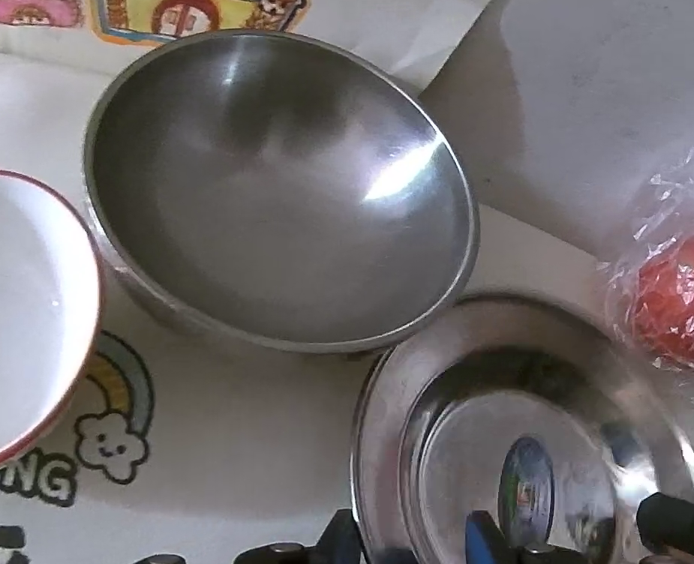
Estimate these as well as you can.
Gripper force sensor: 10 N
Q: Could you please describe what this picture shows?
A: A large shiny metal bowl sits beside a metal dish and part of a white bowl with a red rim on a surface printed with cartoon designs, with something red in clear plastic at the right.
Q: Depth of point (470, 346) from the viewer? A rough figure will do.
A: The distance from the camera to point (470, 346) is 0.20 m.
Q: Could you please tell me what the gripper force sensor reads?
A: 10 N
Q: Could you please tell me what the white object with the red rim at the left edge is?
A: A bowl
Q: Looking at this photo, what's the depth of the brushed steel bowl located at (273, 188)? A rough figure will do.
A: From the viewpoint of this photo, the brushed steel bowl located at (273, 188) is 0.19 m away.
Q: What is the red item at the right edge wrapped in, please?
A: Clear plastic
